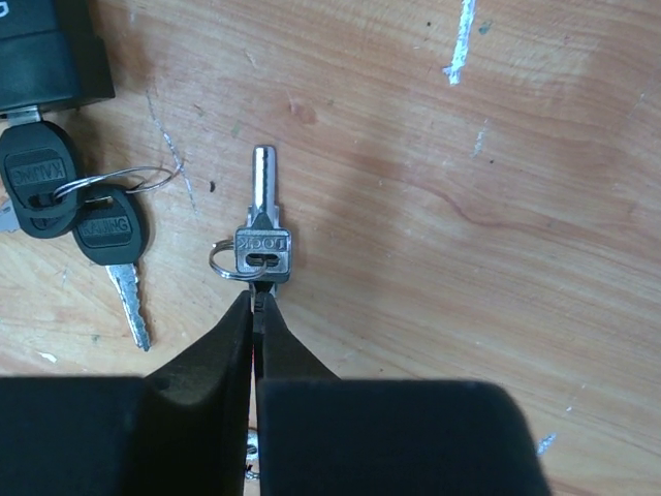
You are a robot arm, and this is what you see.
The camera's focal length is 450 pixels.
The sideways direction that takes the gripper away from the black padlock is right.
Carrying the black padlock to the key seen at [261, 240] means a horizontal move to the right in the frame.
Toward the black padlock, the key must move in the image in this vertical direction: up.
